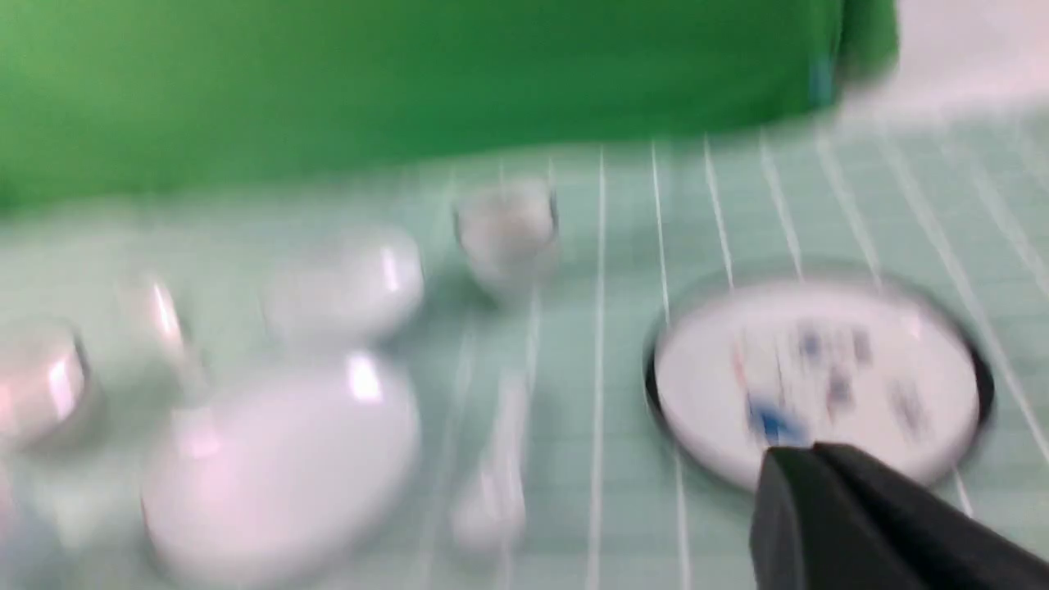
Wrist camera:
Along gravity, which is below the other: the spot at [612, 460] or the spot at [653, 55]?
the spot at [612, 460]

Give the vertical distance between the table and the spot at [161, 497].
about 1.7 cm

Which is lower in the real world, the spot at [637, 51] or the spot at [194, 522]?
the spot at [194, 522]

